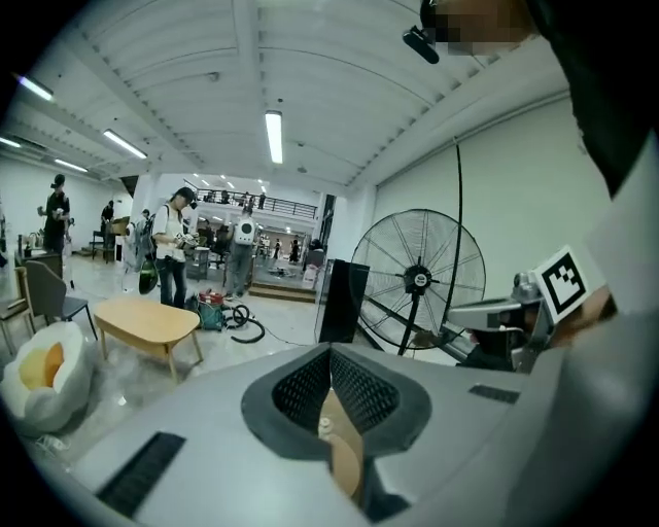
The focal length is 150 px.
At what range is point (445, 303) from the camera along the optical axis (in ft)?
2.326

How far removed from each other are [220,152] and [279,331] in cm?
377.9

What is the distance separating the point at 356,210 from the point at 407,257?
261.6cm

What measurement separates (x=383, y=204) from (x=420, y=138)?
1.283 m

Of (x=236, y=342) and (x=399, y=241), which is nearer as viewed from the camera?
(x=399, y=241)

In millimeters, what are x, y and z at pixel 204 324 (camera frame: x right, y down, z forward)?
(-1444, 718, 1452)

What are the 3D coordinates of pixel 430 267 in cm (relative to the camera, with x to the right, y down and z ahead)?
(56.7, 2.1, 76.7)

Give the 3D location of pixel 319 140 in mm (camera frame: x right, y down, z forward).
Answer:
(-143, -2014, 2144)

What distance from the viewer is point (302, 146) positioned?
2352 millimetres

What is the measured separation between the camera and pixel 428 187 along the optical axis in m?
1.575

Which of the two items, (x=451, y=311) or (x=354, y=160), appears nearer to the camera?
(x=451, y=311)

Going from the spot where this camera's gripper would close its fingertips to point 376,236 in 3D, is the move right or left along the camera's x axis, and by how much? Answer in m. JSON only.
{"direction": "right", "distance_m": 0.274}

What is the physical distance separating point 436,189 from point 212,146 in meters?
3.997

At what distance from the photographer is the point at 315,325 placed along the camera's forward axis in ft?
6.976

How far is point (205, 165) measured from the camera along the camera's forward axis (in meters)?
2.913

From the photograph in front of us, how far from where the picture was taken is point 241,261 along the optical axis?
2.679 metres

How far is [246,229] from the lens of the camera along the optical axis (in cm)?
252.8

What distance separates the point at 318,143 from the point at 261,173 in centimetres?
185.8

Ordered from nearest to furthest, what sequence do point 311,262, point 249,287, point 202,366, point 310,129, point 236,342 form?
point 202,366 → point 236,342 → point 310,129 → point 249,287 → point 311,262

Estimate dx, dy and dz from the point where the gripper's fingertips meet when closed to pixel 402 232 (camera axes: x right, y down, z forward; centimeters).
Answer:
(41.3, -23.2, 71.9)

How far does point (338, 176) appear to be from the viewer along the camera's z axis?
3.319 m

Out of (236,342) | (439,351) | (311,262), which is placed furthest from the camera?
(311,262)

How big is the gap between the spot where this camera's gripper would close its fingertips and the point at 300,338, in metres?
2.025

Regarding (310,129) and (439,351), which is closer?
(439,351)

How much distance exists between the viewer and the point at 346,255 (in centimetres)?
342.3

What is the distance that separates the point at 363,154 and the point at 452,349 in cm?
304.8

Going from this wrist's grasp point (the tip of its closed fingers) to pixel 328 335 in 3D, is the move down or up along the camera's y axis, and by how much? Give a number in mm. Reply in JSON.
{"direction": "down", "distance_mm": 753}
